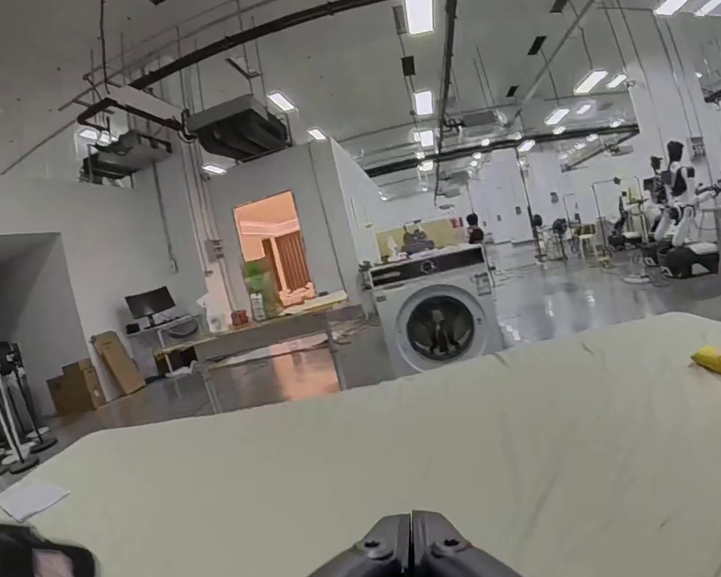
### Can you tell how far pixel 483,89 is from the camera in feet? Return JSON.
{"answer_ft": 27.9}

### What distance is pixel 162,252 from the camera at in feet? Return JSON.
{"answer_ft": 22.3}

### Less than 20 feet between the lens and pixel 575,190? Return JSON.
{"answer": false}

### Which sits in front relative to the camera, pixel 410,299 or pixel 664,447? Return JSON.
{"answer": "pixel 664,447"}

